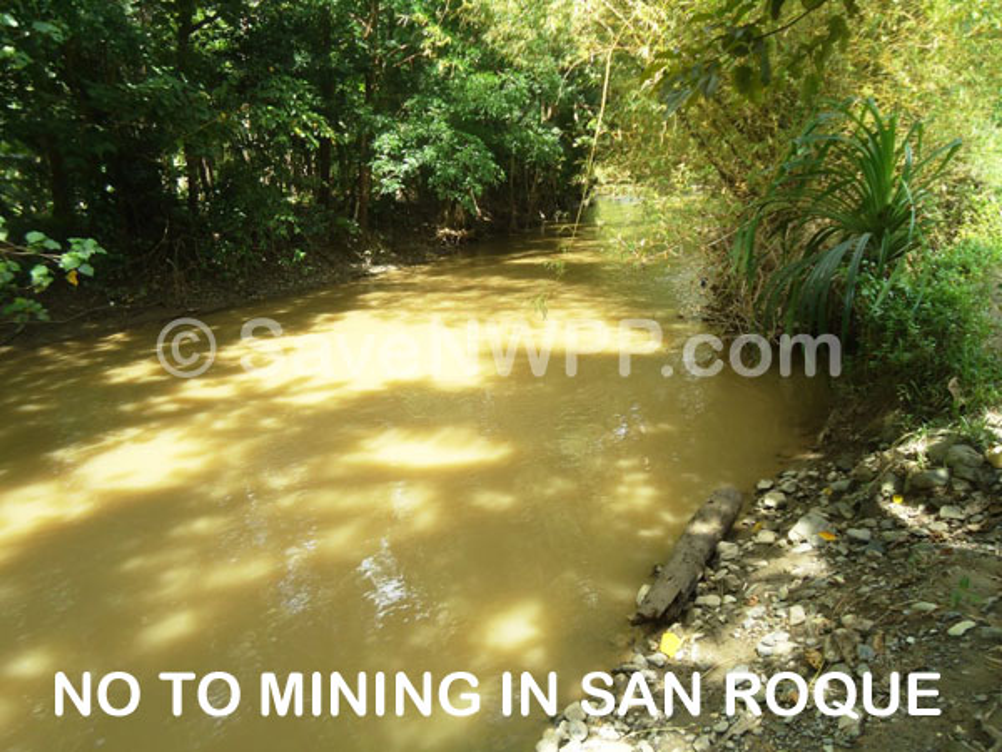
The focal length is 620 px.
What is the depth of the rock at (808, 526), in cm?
267.2
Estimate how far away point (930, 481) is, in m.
2.48
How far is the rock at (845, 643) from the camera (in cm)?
189.2
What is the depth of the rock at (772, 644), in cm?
207.4
